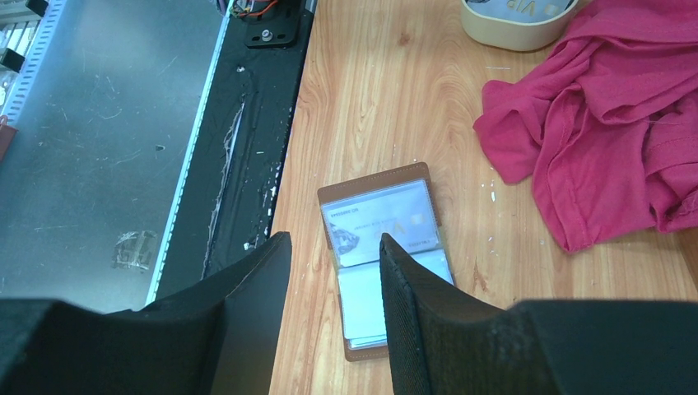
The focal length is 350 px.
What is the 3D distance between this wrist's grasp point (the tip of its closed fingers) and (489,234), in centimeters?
20.4

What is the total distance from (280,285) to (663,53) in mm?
313

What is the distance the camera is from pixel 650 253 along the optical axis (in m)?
0.269

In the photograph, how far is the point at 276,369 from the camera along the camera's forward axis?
32.3cm

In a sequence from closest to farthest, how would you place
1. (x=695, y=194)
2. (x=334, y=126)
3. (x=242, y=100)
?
(x=695, y=194)
(x=334, y=126)
(x=242, y=100)

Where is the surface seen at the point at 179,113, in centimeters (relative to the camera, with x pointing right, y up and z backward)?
(-21.1, 10.4, -44.5)

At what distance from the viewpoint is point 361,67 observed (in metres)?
0.392

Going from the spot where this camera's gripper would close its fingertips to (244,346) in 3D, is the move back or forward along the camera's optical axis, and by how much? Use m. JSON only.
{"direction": "back", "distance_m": 0.067}

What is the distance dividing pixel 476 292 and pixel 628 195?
13.3 centimetres

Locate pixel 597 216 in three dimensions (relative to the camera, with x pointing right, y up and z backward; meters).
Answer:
(0.196, -0.017, -0.274)

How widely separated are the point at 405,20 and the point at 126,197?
390 mm

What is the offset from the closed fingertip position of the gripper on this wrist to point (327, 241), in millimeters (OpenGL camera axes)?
(-12, -25, -192)

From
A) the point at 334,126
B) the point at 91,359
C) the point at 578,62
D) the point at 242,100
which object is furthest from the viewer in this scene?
the point at 242,100

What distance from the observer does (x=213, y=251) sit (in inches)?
14.73

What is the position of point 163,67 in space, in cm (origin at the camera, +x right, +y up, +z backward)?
(-24.8, 17.3, -47.8)

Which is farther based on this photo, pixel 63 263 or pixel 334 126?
pixel 63 263

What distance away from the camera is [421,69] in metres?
0.370

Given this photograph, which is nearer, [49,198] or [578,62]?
[578,62]

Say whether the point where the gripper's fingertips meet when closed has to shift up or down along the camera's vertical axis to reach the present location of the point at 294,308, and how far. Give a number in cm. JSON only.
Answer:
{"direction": "down", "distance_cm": 8.7}

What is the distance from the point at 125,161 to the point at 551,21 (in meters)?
0.491

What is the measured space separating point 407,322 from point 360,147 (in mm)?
301

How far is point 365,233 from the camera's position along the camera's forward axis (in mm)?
313

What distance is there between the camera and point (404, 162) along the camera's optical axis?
0.346 metres

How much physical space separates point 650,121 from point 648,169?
0.040 meters

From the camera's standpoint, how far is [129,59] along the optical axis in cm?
50.4

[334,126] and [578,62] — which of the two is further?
[334,126]

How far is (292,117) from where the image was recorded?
401 millimetres
